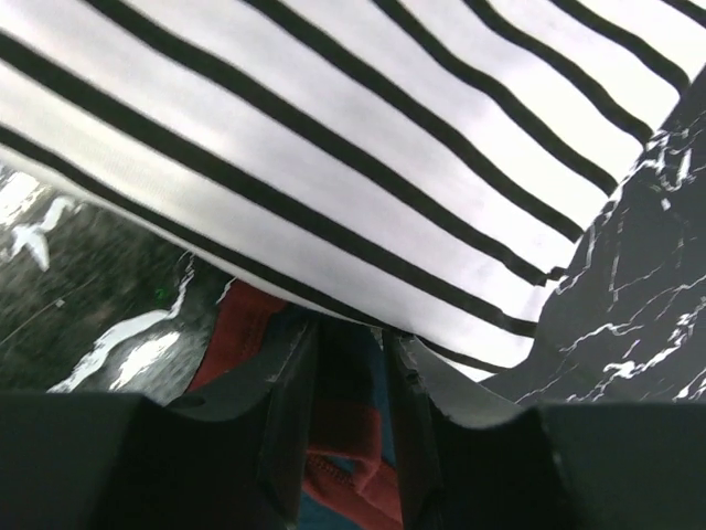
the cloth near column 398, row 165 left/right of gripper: right
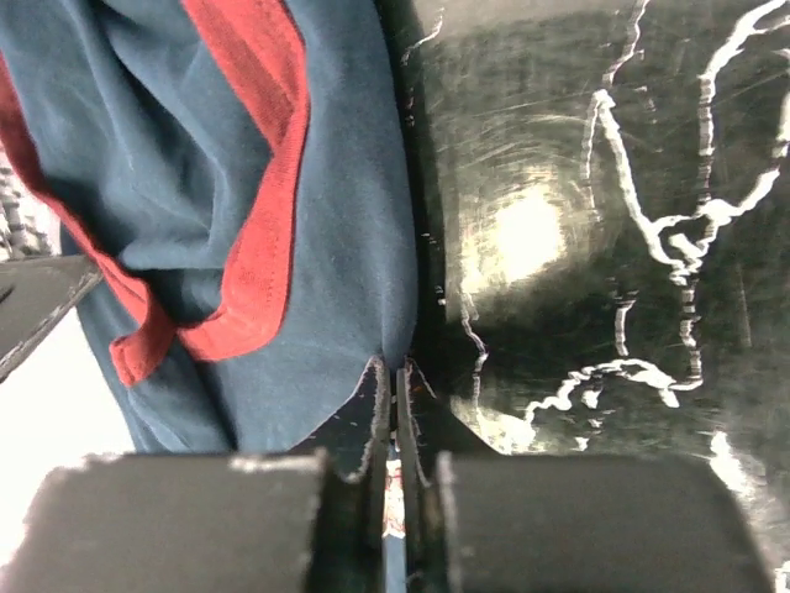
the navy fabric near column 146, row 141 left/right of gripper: left
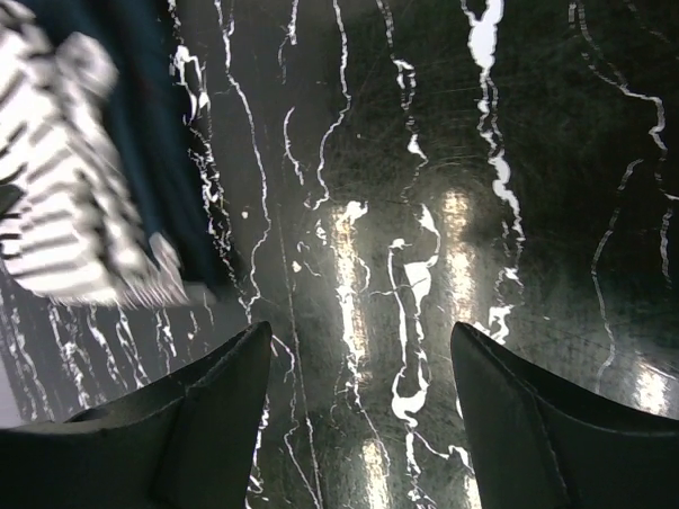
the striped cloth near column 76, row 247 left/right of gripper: left
